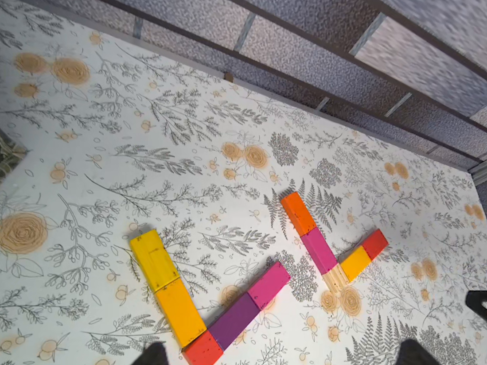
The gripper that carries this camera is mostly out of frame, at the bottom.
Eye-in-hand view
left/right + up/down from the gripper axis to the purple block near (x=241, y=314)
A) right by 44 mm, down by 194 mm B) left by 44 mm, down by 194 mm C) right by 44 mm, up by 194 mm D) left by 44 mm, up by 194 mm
B) left by 44 mm, down by 194 mm
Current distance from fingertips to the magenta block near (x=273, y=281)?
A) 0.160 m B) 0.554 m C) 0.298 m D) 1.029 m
C) 0.298 m
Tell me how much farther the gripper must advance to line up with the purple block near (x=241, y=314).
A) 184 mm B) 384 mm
A) 184 mm
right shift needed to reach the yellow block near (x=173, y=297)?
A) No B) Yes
A) No
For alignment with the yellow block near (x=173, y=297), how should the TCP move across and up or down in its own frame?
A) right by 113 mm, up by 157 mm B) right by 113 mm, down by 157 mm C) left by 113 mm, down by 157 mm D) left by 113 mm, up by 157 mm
C) left by 113 mm, down by 157 mm
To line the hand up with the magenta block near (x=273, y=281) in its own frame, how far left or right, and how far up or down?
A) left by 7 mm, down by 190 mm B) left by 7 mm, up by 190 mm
A) left by 7 mm, down by 190 mm
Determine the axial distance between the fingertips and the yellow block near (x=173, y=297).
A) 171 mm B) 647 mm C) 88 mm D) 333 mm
A) 171 mm
